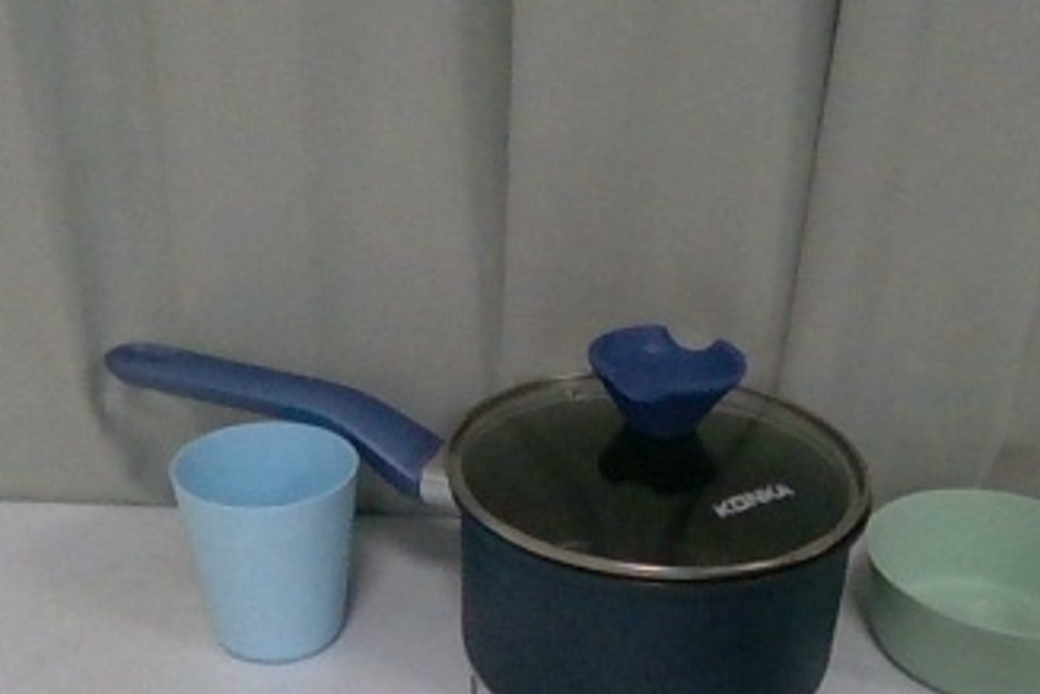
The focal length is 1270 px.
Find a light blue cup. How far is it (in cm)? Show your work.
Location: (249, 482)
Endpoints: (254, 424), (311, 653)
Span in the image = √((311 - 254)² + (653 - 424)²) = 236 px
Real span ≈ 10.2 cm
Depth = focal length × real span / span in the image = 1270 × 10.2 / 236 = 54.9 cm
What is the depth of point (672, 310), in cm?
56.8
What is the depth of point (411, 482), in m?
0.547
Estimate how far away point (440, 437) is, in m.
0.605
